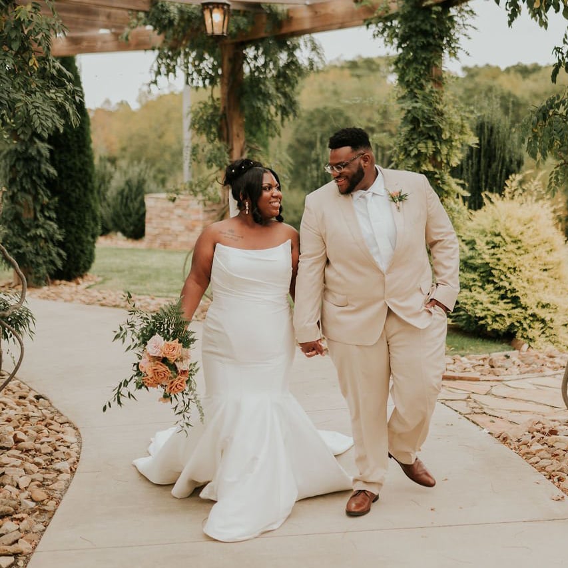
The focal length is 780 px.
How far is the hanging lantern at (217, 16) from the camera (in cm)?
771.5
